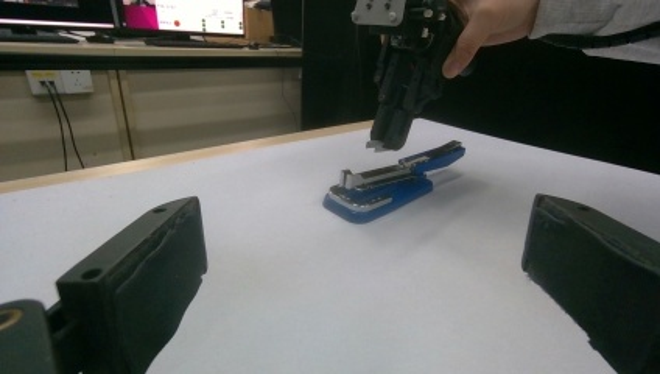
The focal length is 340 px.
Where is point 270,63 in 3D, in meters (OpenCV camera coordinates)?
(-0.270, -0.557, 1.512)

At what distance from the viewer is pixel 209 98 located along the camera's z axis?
144.9 centimetres

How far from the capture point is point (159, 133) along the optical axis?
1.37 meters

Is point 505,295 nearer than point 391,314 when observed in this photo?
No

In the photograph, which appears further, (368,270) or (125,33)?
(125,33)

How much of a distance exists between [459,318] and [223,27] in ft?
5.71

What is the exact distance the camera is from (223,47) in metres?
1.41

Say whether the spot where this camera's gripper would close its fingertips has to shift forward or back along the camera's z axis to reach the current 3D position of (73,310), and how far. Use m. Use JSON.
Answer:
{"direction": "back", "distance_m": 0.058}

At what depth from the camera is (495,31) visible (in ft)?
1.00

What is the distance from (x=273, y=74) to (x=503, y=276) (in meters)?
1.51

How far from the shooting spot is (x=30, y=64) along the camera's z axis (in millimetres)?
1032

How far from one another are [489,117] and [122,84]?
123.9cm

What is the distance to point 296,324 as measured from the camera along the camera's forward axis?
8.01 inches

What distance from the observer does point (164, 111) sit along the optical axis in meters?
1.35

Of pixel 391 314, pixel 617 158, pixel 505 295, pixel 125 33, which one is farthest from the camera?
pixel 125 33

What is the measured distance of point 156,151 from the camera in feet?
4.55

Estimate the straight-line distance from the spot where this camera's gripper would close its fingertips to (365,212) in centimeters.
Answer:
20.6

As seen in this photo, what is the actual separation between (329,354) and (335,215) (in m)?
0.16

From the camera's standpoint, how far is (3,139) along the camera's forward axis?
1095 mm

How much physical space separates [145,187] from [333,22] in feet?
3.87

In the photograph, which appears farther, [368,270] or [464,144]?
[464,144]

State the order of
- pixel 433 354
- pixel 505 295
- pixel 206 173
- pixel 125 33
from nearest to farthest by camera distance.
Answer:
pixel 433 354 < pixel 505 295 < pixel 206 173 < pixel 125 33

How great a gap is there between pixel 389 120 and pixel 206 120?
1306 millimetres

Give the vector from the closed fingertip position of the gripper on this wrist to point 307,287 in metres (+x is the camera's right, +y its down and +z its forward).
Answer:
(-0.025, 0.062, 0.120)

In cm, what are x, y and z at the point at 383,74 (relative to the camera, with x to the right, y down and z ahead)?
(5.5, -11.7, 34.9)

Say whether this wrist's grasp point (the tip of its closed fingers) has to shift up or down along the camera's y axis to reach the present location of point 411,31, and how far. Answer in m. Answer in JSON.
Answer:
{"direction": "up", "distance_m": 0.145}

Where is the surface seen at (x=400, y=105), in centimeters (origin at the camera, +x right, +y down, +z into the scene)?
(7.0, -8.2, 33.7)
